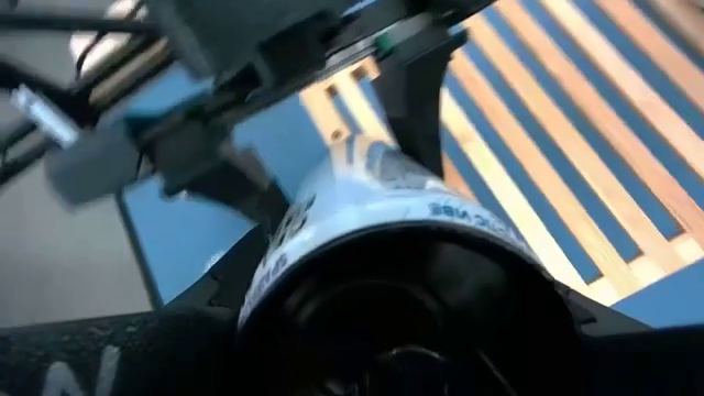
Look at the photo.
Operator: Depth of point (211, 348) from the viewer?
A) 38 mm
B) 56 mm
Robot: B
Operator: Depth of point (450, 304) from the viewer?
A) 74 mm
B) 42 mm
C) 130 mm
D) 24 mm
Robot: A
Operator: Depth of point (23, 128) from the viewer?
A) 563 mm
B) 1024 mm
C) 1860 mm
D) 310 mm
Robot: A
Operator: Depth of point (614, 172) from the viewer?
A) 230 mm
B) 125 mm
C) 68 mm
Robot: A
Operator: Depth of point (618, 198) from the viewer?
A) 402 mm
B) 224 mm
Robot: B
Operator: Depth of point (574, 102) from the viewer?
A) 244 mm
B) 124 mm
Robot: A
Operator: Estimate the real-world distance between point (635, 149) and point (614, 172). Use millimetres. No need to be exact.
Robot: 19 mm
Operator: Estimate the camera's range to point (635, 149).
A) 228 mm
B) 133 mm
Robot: A
